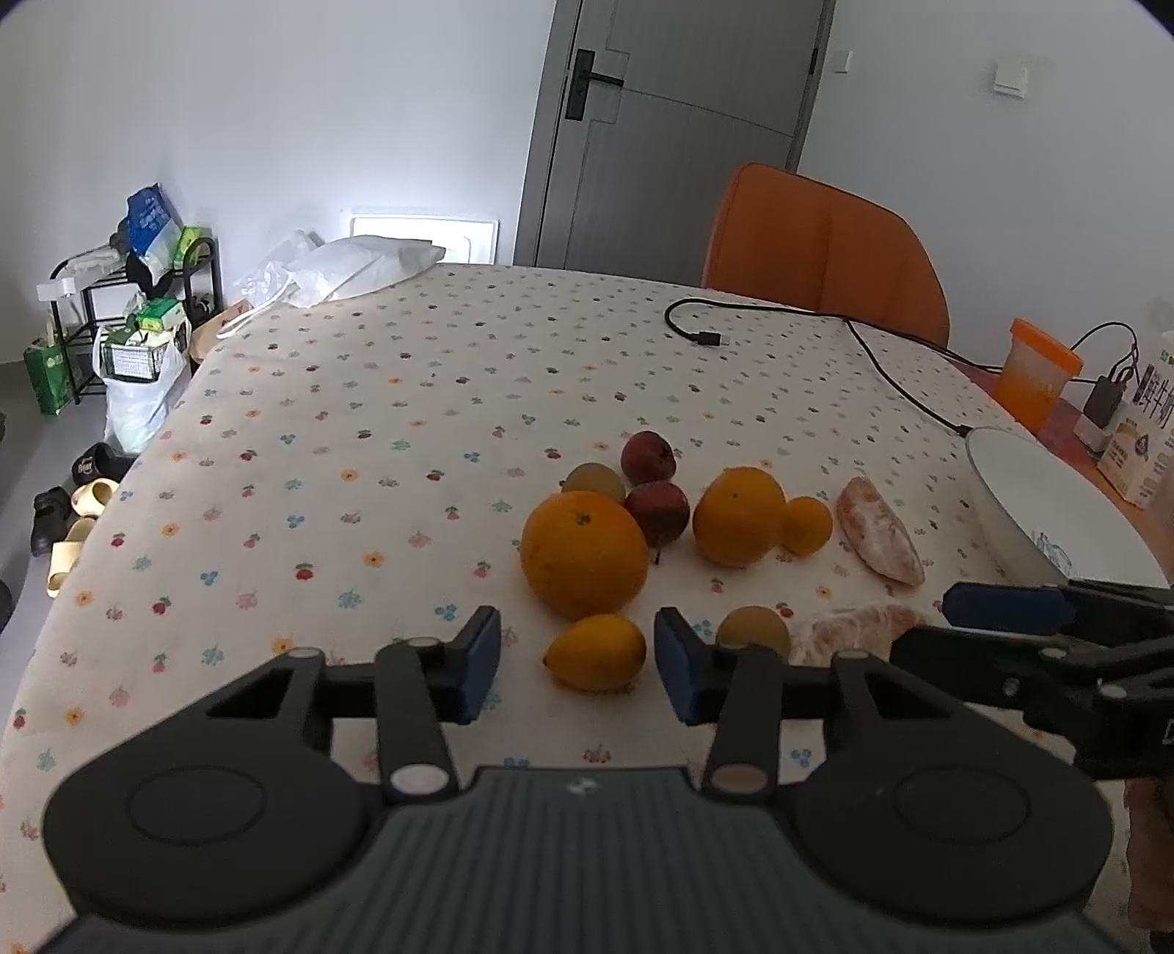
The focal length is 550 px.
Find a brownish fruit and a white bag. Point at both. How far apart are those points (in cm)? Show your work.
Brownish fruit: pixel (646, 459), depth ≈ 23.3 cm
White bag: pixel (136, 412), depth ≈ 113.2 cm
Difference across the image ≈ 128.2 cm
Depth difference = 113.2 - 23.3 = 89.9 cm
Distance = √(difference across the image² + depth difference²) = √(128.2² + 89.9²) = 156.6 cm
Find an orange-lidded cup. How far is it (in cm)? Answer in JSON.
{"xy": [1037, 369], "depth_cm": 42.5}
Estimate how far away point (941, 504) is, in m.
0.284
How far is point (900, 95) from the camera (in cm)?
99.5
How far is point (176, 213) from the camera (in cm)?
122.7
